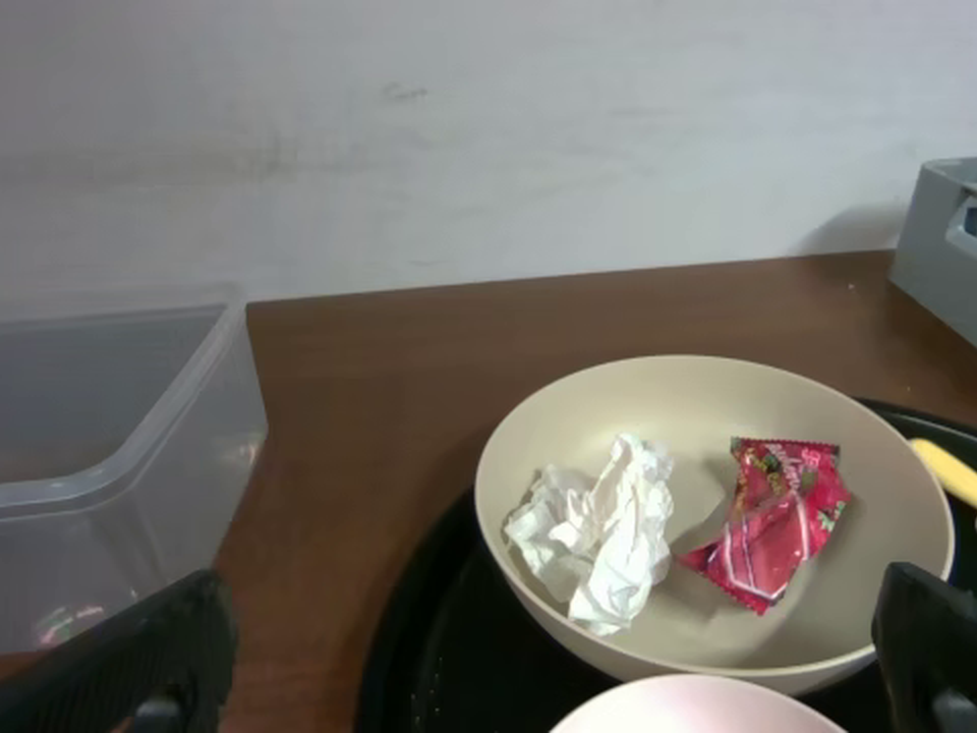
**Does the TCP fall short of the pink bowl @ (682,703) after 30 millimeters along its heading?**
Yep

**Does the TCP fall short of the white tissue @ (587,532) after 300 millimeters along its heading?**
Nope

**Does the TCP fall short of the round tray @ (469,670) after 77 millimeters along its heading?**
Yep

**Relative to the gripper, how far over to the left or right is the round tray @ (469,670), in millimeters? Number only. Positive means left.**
36

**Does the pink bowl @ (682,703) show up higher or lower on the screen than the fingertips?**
Lower

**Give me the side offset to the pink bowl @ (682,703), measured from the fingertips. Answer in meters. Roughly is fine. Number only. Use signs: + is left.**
-0.04

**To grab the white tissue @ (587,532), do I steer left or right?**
right

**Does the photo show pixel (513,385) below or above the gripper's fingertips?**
Above

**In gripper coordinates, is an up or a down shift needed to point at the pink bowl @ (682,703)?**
down

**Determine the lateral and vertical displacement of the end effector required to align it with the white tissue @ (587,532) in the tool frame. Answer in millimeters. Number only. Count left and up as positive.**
(-12, -114)

